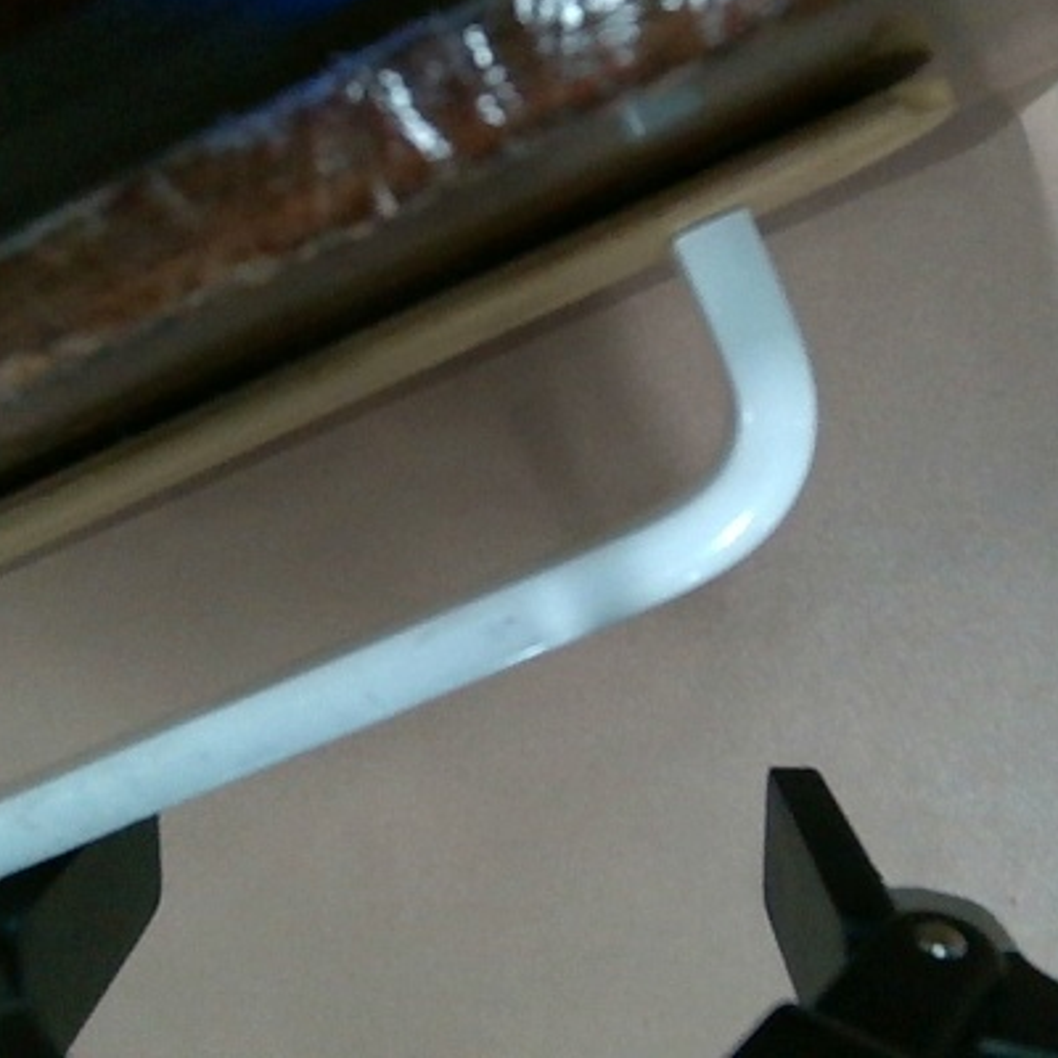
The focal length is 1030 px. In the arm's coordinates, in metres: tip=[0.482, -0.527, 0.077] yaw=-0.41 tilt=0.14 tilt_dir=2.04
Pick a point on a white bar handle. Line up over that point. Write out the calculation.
White bar handle: at (472, 646)
Spot straight below the gripper: (528, 687)
Gap right in the image ≈ 0.014 m, after correcting for the viewing angle (in raw pixels, the point is left of the landing spot)
Gap up in the image ≈ 0.043 m
Image right, in the arm's axes = (cos(yaw), sin(yaw)) = (cos(-0.41), sin(-0.41)) = (0.917, -0.399)
Image up, in the arm's axes = (-sin(yaw), cos(yaw)) = (0.399, 0.917)
Move = gap right × image right + gap up × image up = 0.014 × (0.917, -0.399) + 0.043 × (0.399, 0.917) = (0.030, 0.034) m
Goal = tip + move = (0.482, -0.527) + (0.030, 0.034) = (0.512, -0.493) m
Distance to move = √(0.030² + 0.034²) = 0.045 m
Already lined up (within 0.02 m)? 0.045 ≥ 0.02, so no
